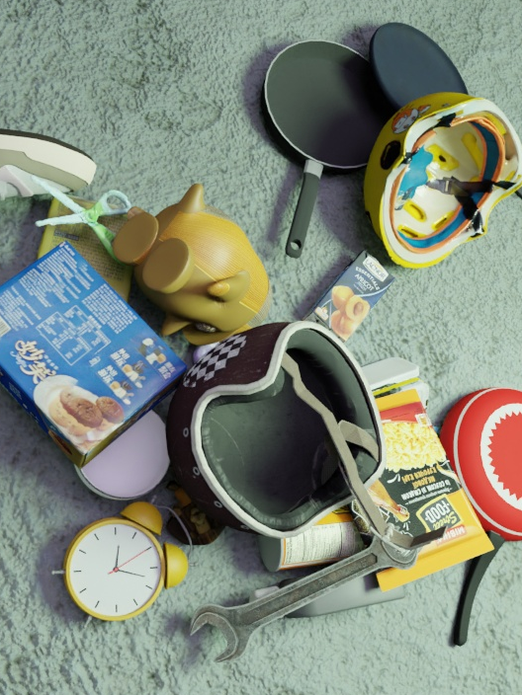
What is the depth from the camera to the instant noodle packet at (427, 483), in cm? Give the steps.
Edge pixels: (377, 399), (444, 569)
Actual size across the view ≈ 22.0 cm
Size in the image = √((444 − 377)² + (569 − 399)²) = 183 px
Focal length ≈ 910 px
Distance = focal length × actual size ÷ size in the image = 910 × 22.0 ÷ 183 = 109.4 cm
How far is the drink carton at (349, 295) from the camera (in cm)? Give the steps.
Edge pixels: (379, 262), (326, 327)
Actual size across the view ≈ 11.2 cm
Size in the image = √((379 − 326)² + (327 − 262)²) = 84 px
Distance = focal length × actual size ÷ size in the image = 910 × 11.2 ÷ 84 = 121.3 cm
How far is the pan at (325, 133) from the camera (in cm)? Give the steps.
Edge pixels: (275, 56), (301, 253)
Actual size across the view ≈ 27.7 cm
Size in the image = √((301 − 275)² + (253 − 56)²) = 199 px
Distance = focal length × actual size ÷ size in the image = 910 × 27.7 ÷ 199 = 126.7 cm
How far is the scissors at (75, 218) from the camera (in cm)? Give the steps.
Edge pixels: (32, 179), (133, 206)
Actual size across the view ≈ 12.1 cm
Size in the image = √((133 − 32)² + (206 − 179)²) = 105 px
Distance = focal length × actual size ÷ size in the image = 910 × 12.1 ÷ 105 = 104.9 cm
